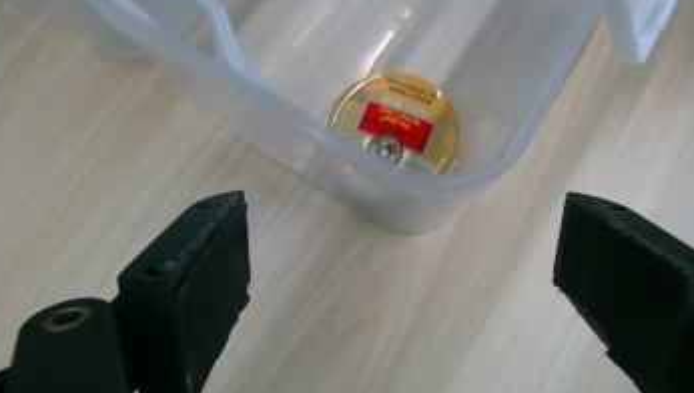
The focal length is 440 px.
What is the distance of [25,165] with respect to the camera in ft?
0.844

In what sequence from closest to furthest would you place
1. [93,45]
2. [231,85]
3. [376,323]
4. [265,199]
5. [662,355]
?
[662,355]
[231,85]
[376,323]
[265,199]
[93,45]

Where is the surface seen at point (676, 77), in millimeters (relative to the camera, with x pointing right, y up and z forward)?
(203, 74, 257)

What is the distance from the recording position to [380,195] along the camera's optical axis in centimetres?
21.5

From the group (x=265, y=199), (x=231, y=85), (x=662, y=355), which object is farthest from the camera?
(x=265, y=199)

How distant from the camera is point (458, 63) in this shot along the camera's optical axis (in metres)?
0.265

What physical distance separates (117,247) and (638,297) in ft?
0.795

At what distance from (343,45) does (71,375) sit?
24.9cm

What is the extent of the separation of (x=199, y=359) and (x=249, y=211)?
173 millimetres

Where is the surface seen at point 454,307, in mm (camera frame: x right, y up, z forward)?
(56, -58, 224)

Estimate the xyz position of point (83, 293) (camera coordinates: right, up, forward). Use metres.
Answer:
(-0.138, -0.051, 0.234)

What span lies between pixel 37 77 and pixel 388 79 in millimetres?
218

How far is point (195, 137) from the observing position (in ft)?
0.846

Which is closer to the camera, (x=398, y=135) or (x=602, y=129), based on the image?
(x=398, y=135)

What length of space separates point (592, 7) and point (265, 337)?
210mm

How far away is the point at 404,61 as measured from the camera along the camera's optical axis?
0.267m

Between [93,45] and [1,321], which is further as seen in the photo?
[93,45]

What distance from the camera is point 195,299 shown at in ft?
0.237

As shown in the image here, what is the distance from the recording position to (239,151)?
10.00 inches

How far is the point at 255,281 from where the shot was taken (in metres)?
0.232

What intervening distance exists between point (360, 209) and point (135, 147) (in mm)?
136

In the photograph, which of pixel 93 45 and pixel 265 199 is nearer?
pixel 265 199

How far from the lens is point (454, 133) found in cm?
22.4
